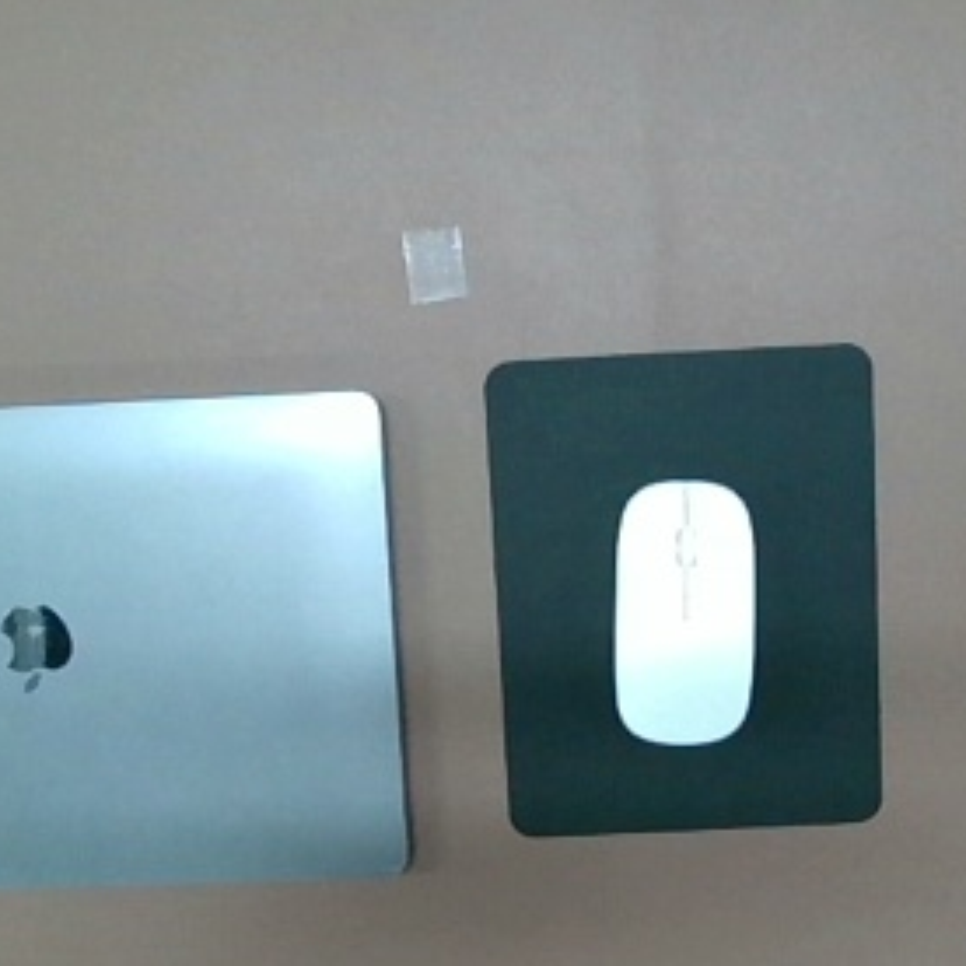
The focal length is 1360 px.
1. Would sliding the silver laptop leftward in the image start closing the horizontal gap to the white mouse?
No.
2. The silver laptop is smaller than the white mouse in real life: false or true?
False.
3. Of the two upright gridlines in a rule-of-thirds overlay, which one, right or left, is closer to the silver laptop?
Left.
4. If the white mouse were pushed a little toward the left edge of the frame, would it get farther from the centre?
No.
